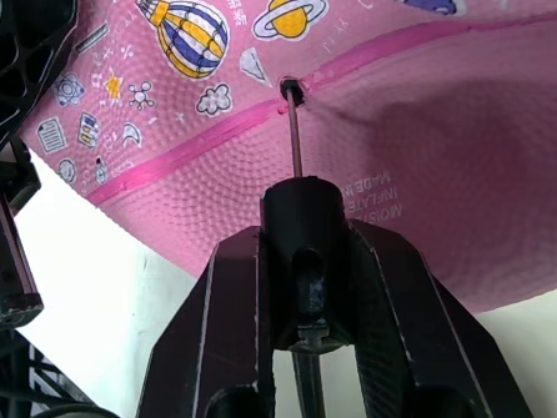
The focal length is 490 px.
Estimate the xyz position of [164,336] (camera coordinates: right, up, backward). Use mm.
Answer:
(-16, -18, -67)

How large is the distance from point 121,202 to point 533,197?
0.352 ft

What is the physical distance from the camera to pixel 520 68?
0.087 meters

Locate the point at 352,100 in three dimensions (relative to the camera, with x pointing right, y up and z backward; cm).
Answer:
(1.7, 2.5, -11.3)

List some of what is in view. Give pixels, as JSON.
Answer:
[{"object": "needle", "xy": [292, 144]}]

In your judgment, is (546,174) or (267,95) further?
(267,95)

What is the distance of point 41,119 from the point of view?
0.146 meters

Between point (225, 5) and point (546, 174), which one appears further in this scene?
point (225, 5)

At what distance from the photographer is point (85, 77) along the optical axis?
13.5 centimetres

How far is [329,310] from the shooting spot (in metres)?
0.085

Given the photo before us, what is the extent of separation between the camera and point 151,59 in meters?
0.125

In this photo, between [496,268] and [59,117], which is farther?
[59,117]

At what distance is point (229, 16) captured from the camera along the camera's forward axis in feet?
0.383

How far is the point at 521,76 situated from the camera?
0.088 m

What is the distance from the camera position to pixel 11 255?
0.452 ft

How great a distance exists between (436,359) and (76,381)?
0.419m

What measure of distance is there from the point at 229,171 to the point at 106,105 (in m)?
0.040
